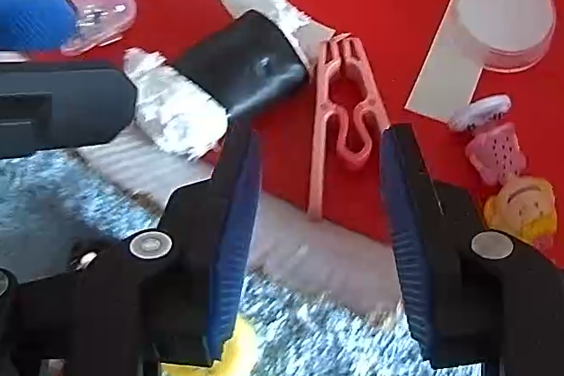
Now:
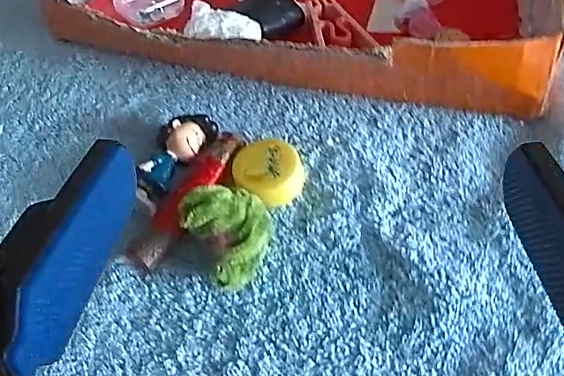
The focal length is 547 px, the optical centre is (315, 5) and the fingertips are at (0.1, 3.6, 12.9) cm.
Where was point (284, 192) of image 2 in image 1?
out of view
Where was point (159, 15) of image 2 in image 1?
[94, 34]
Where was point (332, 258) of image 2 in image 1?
out of view
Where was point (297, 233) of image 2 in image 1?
out of view
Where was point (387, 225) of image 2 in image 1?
out of view
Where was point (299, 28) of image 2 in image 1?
[295, 98]
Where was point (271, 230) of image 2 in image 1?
out of view
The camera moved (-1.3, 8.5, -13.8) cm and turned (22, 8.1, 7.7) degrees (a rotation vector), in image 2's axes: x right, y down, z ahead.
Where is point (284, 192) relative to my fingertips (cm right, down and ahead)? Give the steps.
In image 1: out of view, so can't triangulate
Depth by eye ≈ 21.3 cm
Right of the camera ≈ -1.3 cm
Down from the camera ≈ 7.6 cm
From the fingertips = (right, down, depth) - fingertips = (-1.3, 7.6, 21.3) - (0.1, 3.6, 12.9) = (-1.4, 4.0, 8.4) cm
Would the fingertips close on that exact spot? no
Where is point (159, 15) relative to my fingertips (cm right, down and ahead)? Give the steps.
In image 1: (94, 34)
Lens distortion: noticeable, but triangulation still works here
With the camera's turn undone = (94, 34) rotated by (-22, -8.1, -7.7) degrees = (-13, 315)
Shift in y = 315 - 15 = 300 px
Pixels from centre = 315 - 5 = 310 px
Depth = (focal length × move down - pixels from centre × move ahead) / shift = (547 × 8.5 - 310 × (-13.8)) / 300 = (4649.5 - (-4278)) / 300 = 8927.5 / 300 = 29.8 cm
Right of the camera ≈ -8.8 cm
Down from the camera ≈ 0.6 cm
From the fingertips = (right, down, depth) - fingertips = (-8.8, 0.6, 29.8) - (0.1, 3.6, 12.9) = (-8.9, -3.0, 16.9) cm
Would the fingertips close on that exact spot? no
